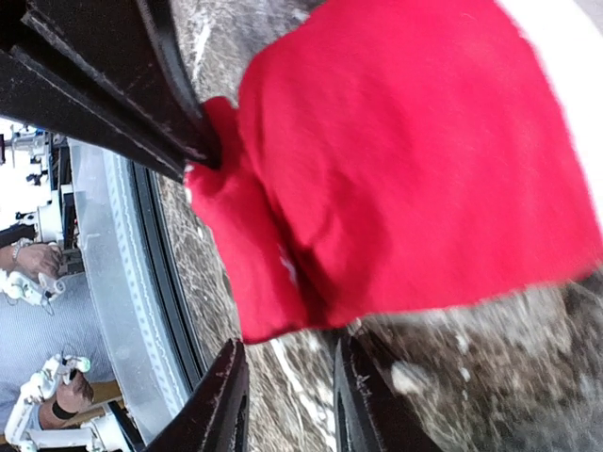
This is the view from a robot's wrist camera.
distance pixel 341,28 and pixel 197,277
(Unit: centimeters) 13.3cm.
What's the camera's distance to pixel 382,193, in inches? 2.8in.
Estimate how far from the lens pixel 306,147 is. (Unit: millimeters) 77mm.
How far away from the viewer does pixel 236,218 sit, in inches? 3.4in.
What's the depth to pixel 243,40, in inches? 4.2in.
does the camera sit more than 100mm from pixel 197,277 Yes.
